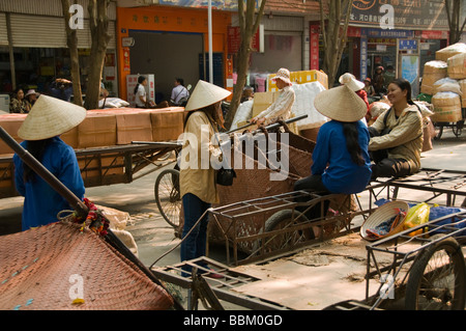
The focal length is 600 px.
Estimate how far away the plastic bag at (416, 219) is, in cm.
502.0
